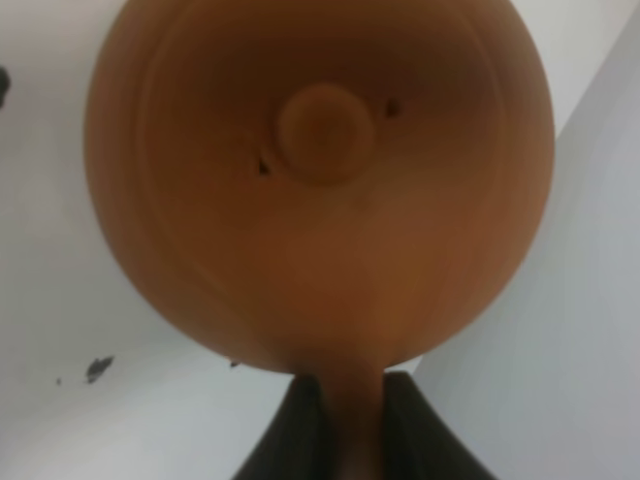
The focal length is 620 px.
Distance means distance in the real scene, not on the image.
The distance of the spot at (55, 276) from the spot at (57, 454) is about 7.7 cm.
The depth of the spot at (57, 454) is 22.4 cm.
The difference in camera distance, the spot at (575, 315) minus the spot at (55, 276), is 24.2 cm.
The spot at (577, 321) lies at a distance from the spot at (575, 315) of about 0.4 cm.
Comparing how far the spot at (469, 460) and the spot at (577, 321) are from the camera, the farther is the spot at (577, 321).
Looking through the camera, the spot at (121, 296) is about 21.0 cm away.
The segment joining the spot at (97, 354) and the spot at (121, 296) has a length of 2.3 cm.
